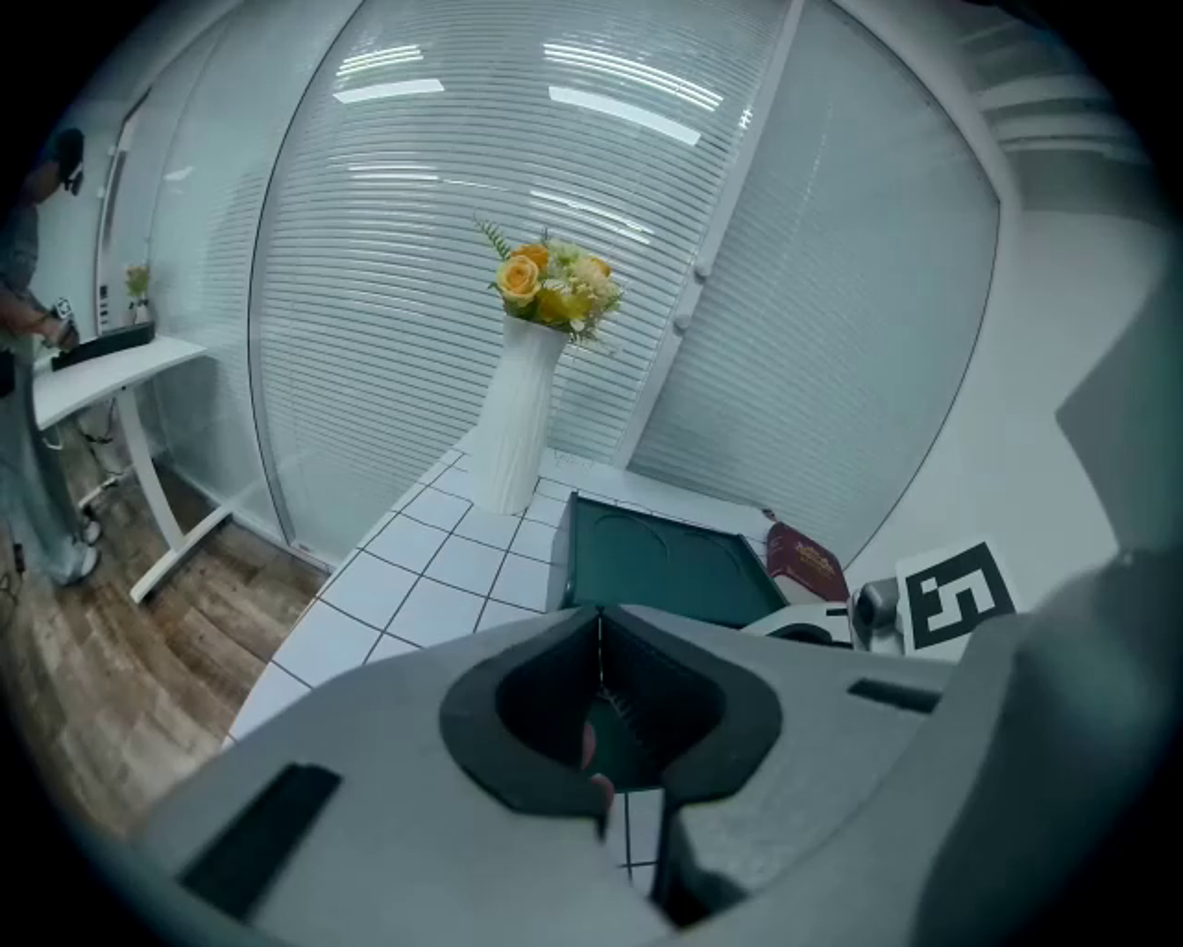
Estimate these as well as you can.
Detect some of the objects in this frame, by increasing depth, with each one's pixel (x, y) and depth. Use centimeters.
- yellow flower bouquet: [559, 285], 20.6 cm
- white desk: [433, 568], 24.9 cm
- green tray: [603, 553], 25.8 cm
- white vase: [509, 442], 31.5 cm

